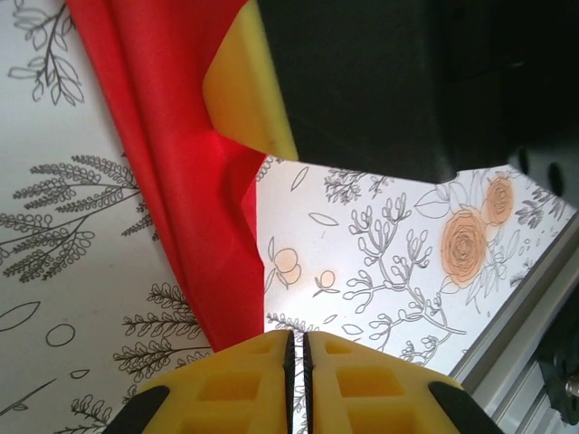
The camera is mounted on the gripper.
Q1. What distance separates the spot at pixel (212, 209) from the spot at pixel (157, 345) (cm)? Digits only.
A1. 4.3

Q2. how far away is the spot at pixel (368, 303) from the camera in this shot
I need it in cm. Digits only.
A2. 14.8

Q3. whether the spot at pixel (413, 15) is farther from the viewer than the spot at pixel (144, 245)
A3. no

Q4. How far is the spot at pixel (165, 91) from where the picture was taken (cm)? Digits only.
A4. 9.6

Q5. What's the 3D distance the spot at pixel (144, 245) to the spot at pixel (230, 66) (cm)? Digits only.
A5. 5.5

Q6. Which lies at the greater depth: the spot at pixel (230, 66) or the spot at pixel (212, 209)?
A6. spot at pixel (212, 209)

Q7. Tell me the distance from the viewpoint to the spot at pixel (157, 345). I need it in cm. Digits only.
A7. 10.3

